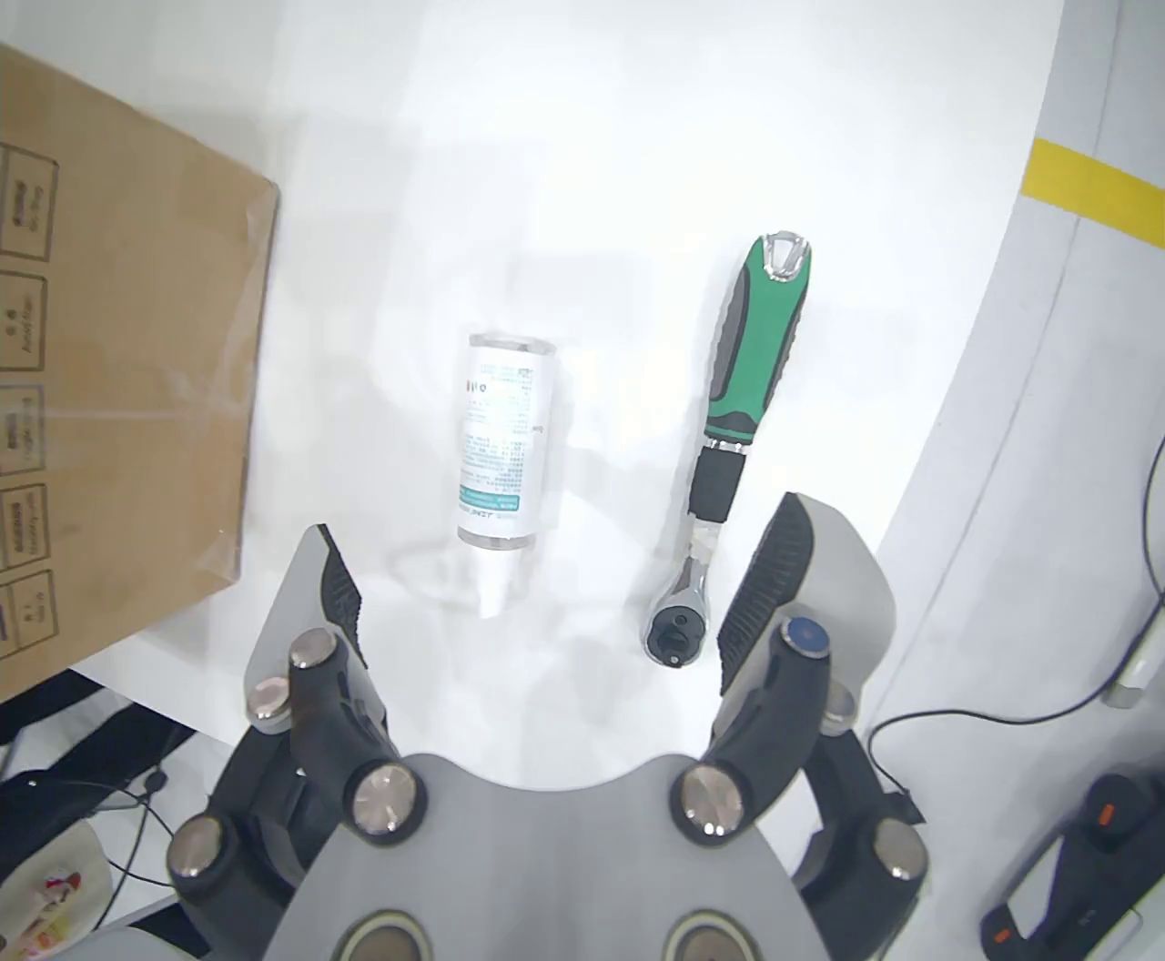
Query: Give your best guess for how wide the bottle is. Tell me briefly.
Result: Looks like 1.5 inches.
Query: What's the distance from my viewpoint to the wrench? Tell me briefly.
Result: Looks like 7.4 inches.
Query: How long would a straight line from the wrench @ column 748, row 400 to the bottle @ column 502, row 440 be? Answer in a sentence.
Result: They're about 4.2 inches apart.
